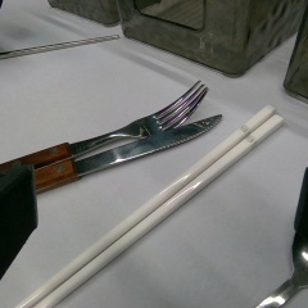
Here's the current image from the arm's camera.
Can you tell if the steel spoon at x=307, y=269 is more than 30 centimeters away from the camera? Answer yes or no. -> no
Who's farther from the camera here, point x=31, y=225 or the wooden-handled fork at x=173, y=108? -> wooden-handled fork at x=173, y=108
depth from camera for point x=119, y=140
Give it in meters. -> 0.199
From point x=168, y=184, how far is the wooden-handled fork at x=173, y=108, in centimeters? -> 6.7
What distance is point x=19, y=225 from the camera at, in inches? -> 3.0
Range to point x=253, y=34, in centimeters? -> 21.3
